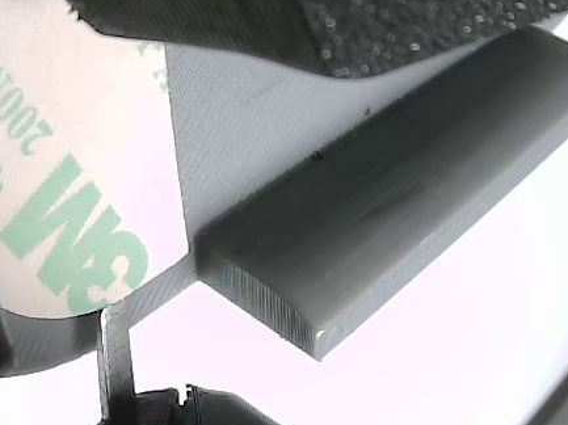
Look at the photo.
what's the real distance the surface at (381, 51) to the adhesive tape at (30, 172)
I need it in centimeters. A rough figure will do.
4cm
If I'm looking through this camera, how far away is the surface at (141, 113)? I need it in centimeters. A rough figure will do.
10cm
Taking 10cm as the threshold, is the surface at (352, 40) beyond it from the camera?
no
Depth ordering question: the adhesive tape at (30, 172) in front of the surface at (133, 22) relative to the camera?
no
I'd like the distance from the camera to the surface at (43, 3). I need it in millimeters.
80mm
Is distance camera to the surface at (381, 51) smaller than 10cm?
yes
